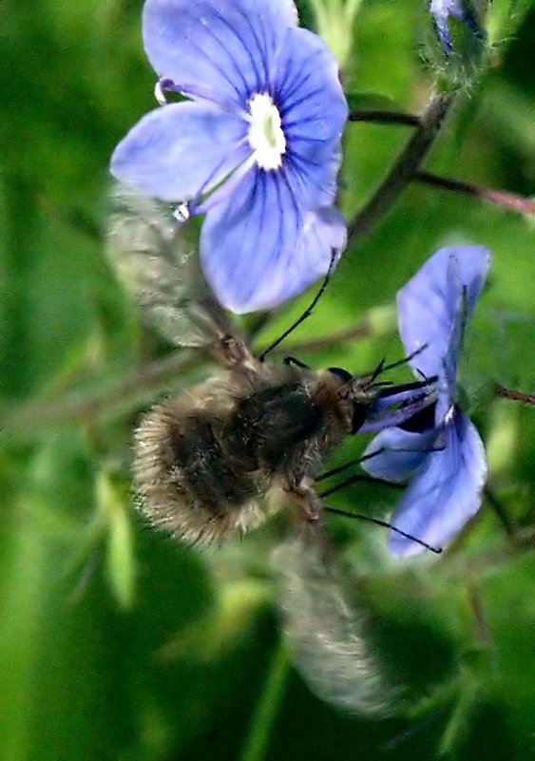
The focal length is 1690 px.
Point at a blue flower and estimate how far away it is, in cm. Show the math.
Position in the image: (449, 431)
Opposite edges: (417, 551), (446, 249)
Apparent size = √((446 - 417)² + (551 - 249)²) = 303 px
Physical size ≈ 1.0 cm
Depth = focal length × physical size / apparent size = 1690 × 1.0 / 303 = 5.6 cm
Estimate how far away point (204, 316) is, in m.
0.057
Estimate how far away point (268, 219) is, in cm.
6.0
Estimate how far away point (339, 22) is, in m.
0.061
